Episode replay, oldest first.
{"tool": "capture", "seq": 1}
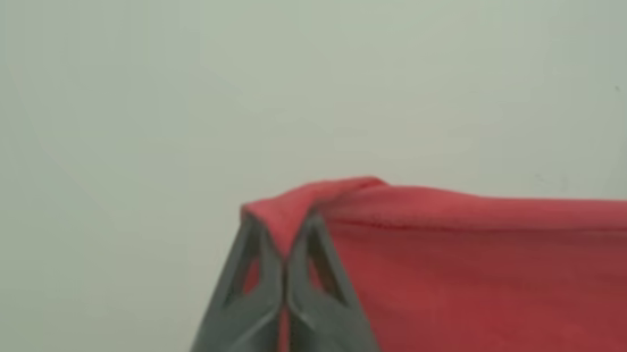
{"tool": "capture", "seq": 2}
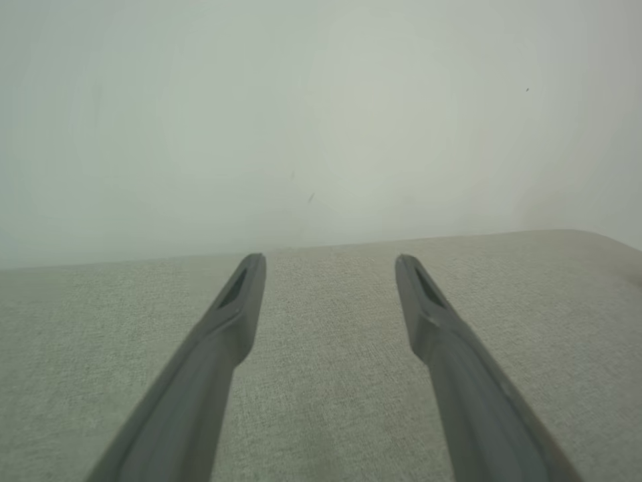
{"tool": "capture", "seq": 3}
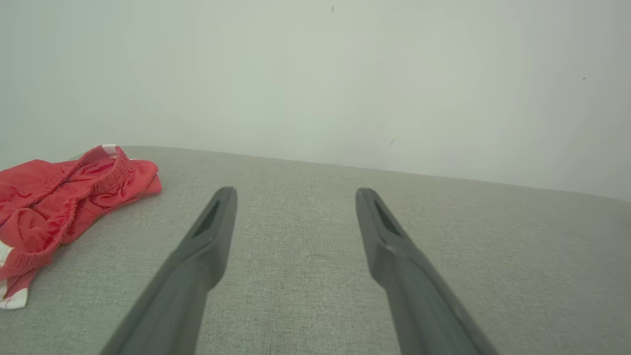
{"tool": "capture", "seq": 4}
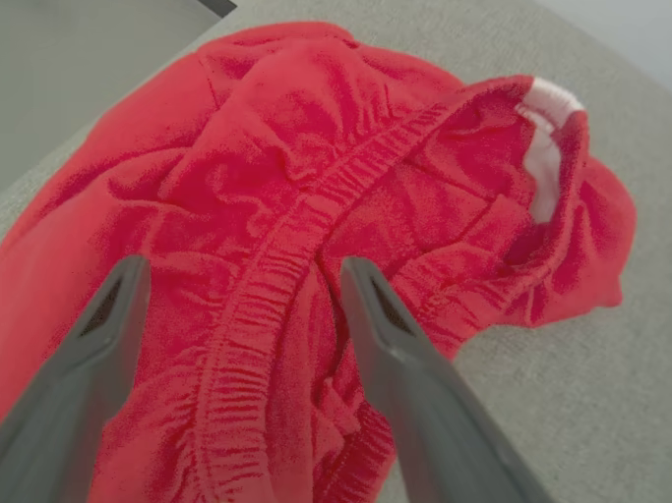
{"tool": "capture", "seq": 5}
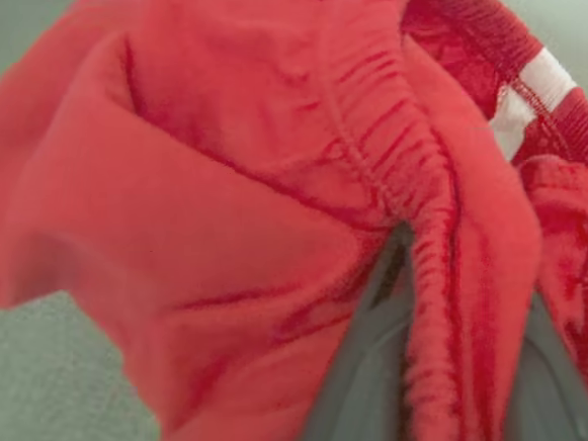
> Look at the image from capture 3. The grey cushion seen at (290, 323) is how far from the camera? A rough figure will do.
roughly 22 centimeters
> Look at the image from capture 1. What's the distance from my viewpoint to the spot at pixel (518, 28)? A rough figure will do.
roughly 51 centimeters
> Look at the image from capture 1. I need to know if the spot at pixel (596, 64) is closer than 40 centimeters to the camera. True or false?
false
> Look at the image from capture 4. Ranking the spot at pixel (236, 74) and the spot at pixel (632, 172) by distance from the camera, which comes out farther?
the spot at pixel (632, 172)
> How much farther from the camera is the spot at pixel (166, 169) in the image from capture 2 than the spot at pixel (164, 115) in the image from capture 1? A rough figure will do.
7 centimeters
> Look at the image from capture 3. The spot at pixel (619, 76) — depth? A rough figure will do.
roughly 68 centimeters
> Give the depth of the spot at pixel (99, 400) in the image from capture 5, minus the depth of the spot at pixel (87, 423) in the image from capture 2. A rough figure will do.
4 centimeters
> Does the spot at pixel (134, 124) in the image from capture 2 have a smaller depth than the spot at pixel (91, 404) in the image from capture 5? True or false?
false
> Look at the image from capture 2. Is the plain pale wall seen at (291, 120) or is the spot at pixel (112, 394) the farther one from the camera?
the plain pale wall seen at (291, 120)
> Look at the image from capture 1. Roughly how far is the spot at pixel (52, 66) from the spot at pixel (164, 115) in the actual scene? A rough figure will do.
roughly 7 centimeters
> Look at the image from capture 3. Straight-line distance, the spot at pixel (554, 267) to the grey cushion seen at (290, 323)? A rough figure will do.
roughly 29 centimeters
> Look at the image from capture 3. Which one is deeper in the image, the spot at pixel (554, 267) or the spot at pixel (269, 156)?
the spot at pixel (269, 156)
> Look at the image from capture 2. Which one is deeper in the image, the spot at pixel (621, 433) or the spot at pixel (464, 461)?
the spot at pixel (621, 433)
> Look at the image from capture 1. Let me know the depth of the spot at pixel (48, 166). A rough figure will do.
roughly 32 centimeters
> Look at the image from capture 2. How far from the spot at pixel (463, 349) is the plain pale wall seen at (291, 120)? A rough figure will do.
roughly 44 centimeters
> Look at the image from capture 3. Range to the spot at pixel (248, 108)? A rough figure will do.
roughly 63 centimeters
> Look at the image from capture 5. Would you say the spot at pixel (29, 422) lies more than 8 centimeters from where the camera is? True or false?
true
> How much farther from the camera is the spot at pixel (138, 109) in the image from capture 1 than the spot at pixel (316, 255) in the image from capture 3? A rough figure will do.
7 centimeters
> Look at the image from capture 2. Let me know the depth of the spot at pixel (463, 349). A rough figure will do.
roughly 7 centimeters
